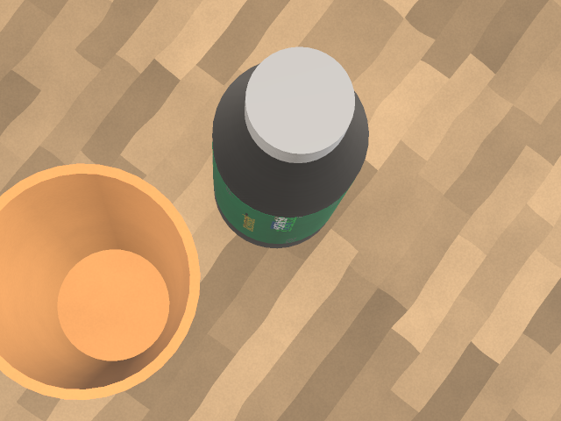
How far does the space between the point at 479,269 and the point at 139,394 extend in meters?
0.14

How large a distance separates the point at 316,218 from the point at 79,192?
0.08 m

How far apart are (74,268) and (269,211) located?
110 mm

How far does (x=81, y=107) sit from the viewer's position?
1.476 ft

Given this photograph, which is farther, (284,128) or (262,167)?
(262,167)

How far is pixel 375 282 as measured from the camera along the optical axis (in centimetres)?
44.6

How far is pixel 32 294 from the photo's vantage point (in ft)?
1.31

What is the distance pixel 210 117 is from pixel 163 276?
6.7cm

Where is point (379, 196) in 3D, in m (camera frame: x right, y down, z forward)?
(0.039, -0.006, 0.451)

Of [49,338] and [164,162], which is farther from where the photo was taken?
[164,162]

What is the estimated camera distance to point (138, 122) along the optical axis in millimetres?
450

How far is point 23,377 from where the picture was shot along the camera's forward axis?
32.9 centimetres

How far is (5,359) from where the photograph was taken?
0.33 m

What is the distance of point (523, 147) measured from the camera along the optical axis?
45.7 centimetres

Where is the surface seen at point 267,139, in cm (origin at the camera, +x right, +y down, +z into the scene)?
(-0.3, -1.9, 31.1)

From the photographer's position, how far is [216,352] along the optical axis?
438 millimetres

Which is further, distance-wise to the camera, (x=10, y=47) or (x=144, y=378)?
(x=10, y=47)
